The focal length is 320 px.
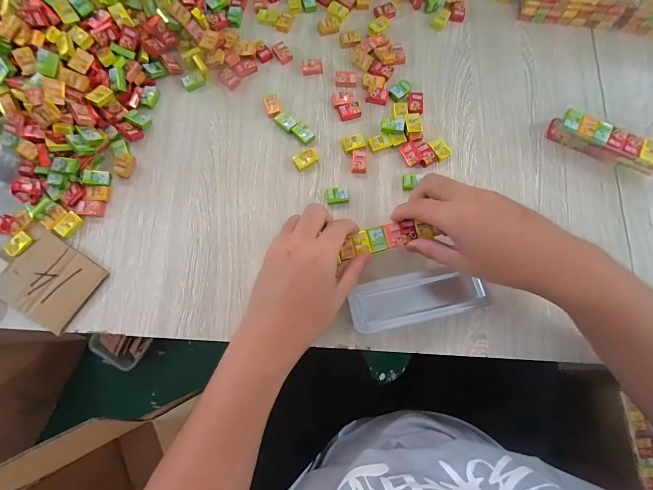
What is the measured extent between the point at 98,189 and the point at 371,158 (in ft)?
1.04

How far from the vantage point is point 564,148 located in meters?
0.39

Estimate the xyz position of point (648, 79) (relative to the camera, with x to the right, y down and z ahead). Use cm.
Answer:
(43.0, -22.1, 42.9)

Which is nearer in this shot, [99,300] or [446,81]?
[99,300]

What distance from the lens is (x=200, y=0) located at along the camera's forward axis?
1.371ft

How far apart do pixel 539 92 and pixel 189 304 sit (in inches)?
19.57

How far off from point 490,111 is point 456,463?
0.39 metres

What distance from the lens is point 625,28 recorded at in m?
0.44

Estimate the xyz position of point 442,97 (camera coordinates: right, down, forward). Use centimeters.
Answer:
(14.7, -18.6, 40.7)

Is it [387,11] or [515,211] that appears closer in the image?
[515,211]

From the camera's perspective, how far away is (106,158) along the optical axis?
1.271 feet

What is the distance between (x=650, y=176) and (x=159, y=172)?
1.874 ft

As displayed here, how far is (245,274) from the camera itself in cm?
35.1

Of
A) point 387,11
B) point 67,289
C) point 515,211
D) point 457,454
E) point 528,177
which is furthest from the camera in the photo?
point 387,11

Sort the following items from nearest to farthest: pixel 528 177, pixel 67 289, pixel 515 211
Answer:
pixel 515 211
pixel 67 289
pixel 528 177

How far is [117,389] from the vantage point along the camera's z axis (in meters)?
0.93

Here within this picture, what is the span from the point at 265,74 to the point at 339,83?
95 millimetres

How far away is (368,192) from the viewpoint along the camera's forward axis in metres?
0.37

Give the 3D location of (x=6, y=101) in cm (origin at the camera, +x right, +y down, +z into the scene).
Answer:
(-35.8, -16.1, 35.9)

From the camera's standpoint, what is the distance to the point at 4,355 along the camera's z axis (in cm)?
72.3

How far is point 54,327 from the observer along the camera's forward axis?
33.8 cm

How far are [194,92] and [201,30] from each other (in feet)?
0.26

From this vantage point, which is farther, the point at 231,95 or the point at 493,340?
the point at 231,95
